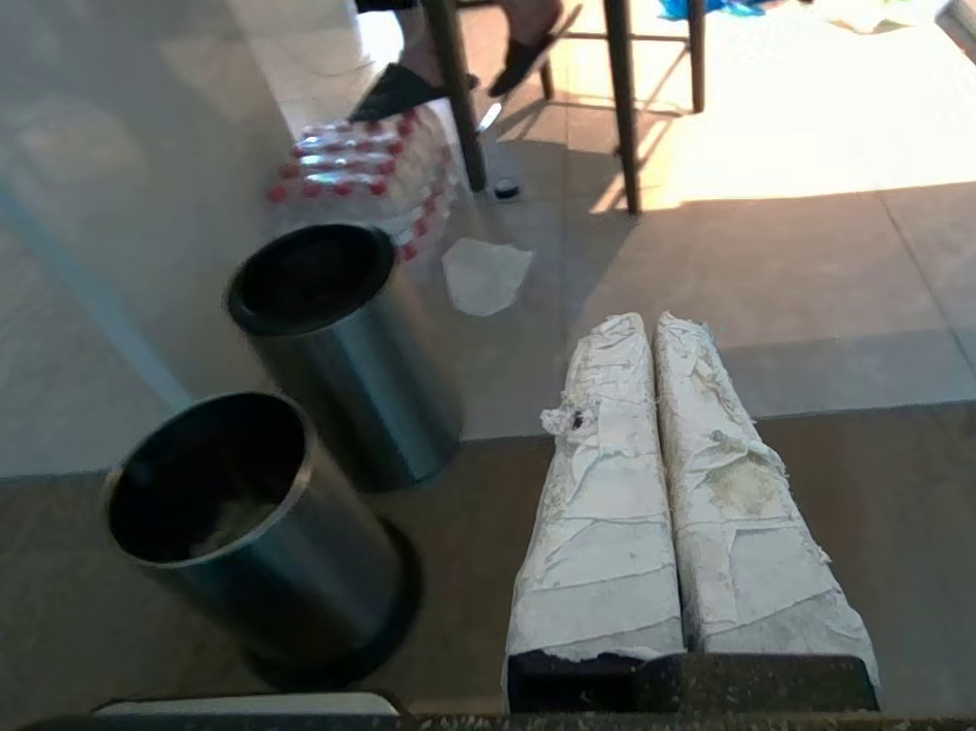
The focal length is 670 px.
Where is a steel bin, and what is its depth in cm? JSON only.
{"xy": [267, 590], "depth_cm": 63.5}
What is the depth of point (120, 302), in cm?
83.4
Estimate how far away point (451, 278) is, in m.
1.262
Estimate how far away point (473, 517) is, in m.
0.923
